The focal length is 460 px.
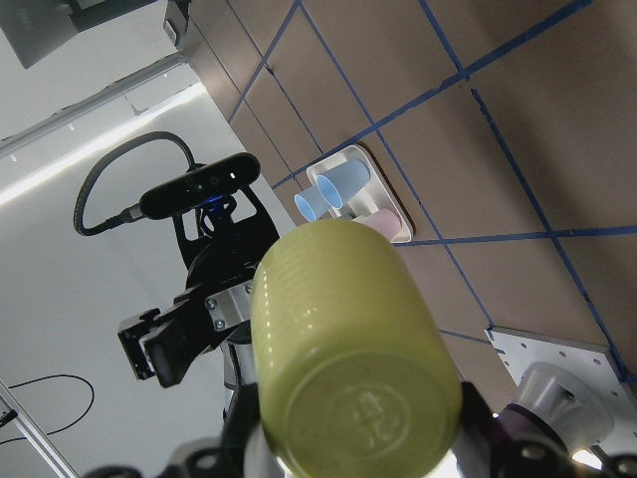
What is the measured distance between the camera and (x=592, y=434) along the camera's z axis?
27.96 inches

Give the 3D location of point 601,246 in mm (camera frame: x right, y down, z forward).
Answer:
(335, 9, 551)

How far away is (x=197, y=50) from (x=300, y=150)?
443mm

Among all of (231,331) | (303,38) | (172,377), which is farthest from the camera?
(303,38)

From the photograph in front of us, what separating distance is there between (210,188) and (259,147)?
102.7 cm

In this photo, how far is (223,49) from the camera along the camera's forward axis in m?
1.105

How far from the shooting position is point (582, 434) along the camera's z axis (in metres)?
0.704

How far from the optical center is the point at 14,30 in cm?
102.4

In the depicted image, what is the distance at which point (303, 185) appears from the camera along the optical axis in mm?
1218

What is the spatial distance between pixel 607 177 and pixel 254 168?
0.390 meters

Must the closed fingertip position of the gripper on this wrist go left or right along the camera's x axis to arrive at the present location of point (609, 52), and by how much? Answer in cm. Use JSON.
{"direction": "right", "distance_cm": 24.9}

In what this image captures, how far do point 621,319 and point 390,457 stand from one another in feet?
1.932

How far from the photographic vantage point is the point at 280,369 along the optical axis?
0.414ft

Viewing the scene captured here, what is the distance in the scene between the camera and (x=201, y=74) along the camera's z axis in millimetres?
1337

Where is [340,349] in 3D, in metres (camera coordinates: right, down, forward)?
(0.005, 0.029, 0.124)

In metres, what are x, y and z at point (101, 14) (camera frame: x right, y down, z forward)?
(-0.494, -0.506, 1.038)

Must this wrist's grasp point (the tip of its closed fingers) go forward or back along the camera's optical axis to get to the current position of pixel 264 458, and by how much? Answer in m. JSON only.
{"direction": "back", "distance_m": 0.024}

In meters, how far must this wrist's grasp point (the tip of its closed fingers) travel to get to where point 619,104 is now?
0.428

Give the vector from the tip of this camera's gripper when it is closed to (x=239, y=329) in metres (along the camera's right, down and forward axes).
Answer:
(-0.062, -0.002, 0.128)

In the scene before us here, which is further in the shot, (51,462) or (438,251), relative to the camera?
(51,462)

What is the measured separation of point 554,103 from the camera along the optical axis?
0.489 metres

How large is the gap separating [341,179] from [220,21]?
0.487 meters

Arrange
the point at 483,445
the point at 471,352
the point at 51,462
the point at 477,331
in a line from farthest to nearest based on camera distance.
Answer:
the point at 51,462, the point at 471,352, the point at 477,331, the point at 483,445

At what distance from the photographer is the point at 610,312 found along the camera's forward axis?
60.1 cm

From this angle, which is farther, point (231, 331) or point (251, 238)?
point (251, 238)

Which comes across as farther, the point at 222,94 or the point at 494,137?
the point at 222,94

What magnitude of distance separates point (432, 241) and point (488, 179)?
0.234 meters
